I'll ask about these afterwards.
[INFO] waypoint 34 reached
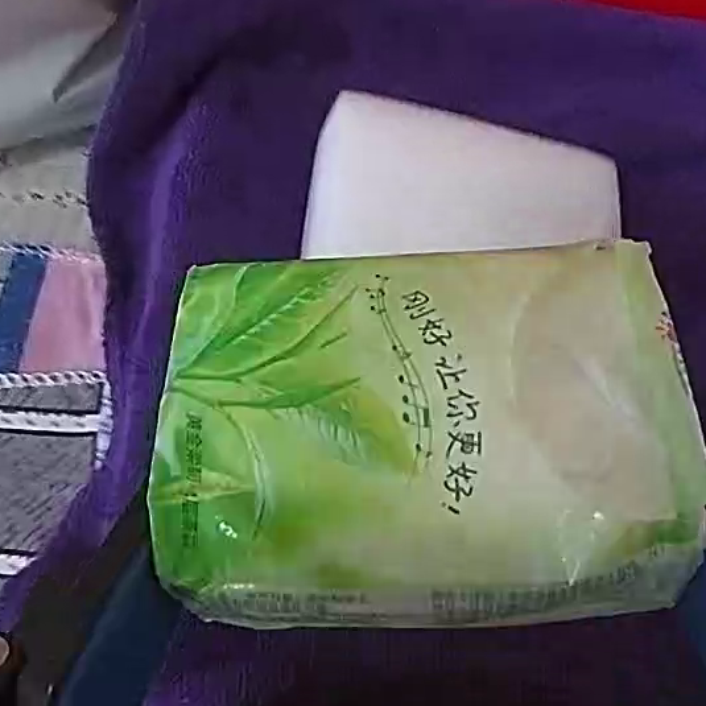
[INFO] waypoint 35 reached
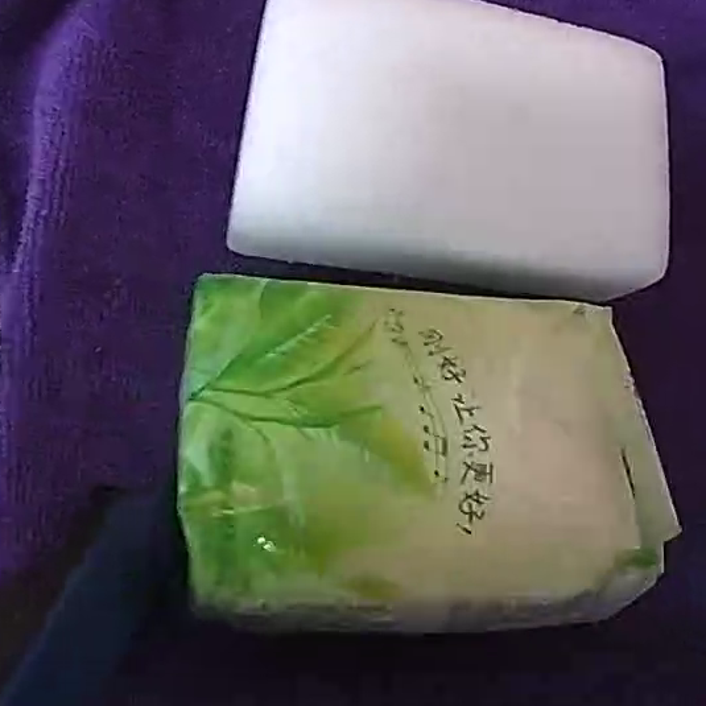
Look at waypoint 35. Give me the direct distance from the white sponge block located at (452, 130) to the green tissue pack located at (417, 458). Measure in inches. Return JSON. {"answer_in": 2.2}
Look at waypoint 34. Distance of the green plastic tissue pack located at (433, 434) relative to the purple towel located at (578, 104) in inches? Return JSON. {"answer_in": 6.8}
